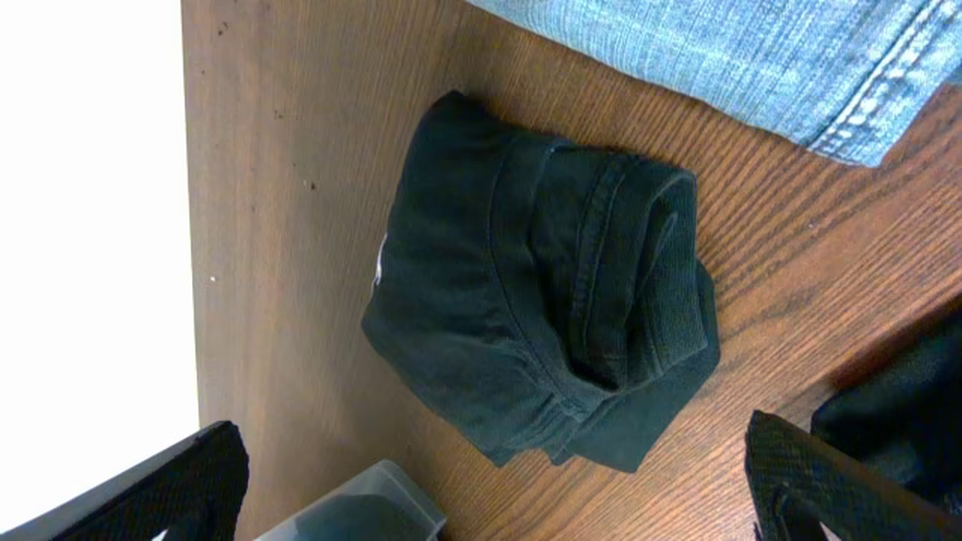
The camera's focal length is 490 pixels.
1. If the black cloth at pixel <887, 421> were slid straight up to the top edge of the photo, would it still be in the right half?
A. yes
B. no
A.
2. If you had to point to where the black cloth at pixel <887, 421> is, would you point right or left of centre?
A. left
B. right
B.
